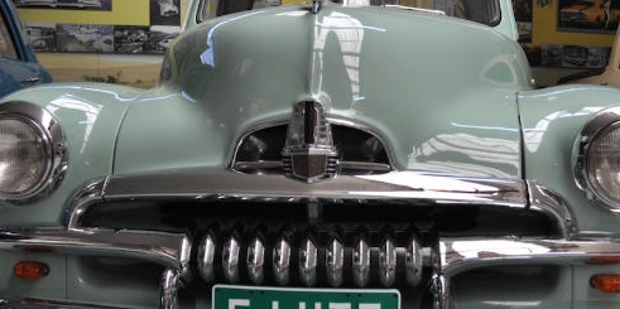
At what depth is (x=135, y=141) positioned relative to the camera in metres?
1.38

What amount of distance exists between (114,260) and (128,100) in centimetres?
38

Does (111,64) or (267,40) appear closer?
(267,40)

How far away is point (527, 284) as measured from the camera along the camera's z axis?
1297 mm

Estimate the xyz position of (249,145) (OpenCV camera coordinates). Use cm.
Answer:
(-13, -2, 138)

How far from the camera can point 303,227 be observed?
1.28m

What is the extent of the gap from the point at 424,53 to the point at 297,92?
1.18 feet

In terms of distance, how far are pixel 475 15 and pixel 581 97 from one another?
0.92 metres

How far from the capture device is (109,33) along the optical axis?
516cm

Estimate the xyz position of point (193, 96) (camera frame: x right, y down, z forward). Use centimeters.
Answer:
(-28, -14, 155)

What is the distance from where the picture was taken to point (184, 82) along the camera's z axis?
1.63m

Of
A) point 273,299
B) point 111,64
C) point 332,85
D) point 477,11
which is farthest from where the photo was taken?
point 111,64

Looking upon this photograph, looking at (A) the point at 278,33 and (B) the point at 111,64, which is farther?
(B) the point at 111,64

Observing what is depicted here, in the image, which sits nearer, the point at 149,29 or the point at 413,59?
the point at 413,59

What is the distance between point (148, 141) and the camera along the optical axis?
1384 millimetres

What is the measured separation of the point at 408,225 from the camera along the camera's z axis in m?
1.27

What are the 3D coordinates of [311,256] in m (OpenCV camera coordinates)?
(0.00, 0.19, 1.18)

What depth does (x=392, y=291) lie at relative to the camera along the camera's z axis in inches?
45.4

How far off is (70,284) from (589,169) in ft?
3.55

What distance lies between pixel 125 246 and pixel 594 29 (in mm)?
5858

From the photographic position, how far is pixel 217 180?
48.9 inches

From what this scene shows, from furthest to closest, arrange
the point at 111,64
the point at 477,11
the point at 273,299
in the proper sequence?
the point at 111,64, the point at 477,11, the point at 273,299

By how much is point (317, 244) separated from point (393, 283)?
0.16m
